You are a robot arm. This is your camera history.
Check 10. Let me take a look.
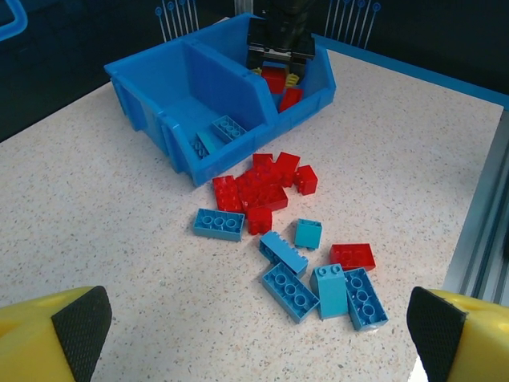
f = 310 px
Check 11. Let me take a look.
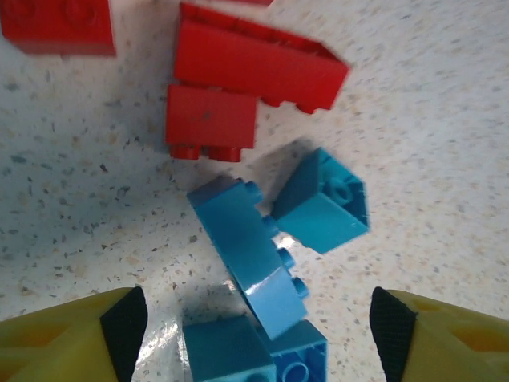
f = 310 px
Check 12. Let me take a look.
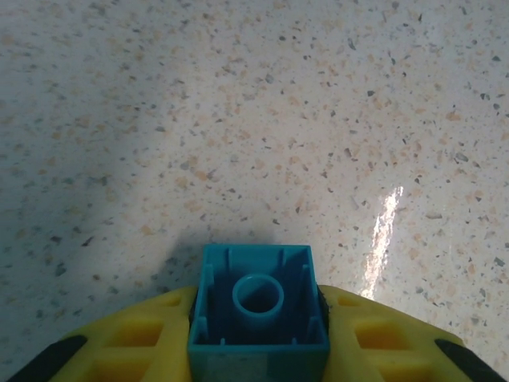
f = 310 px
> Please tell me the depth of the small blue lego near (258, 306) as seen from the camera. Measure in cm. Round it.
9
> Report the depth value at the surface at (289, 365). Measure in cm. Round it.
7
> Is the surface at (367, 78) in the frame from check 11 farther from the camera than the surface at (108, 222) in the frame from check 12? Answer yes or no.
yes
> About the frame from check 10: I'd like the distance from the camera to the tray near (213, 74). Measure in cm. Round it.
52
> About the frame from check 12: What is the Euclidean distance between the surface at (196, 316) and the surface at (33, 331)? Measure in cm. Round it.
7
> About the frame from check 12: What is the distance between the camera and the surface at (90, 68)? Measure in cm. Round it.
11
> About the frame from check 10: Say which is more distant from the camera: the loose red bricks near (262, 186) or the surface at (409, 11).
surface at (409, 11)
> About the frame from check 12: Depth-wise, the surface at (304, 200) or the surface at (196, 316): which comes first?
surface at (196, 316)
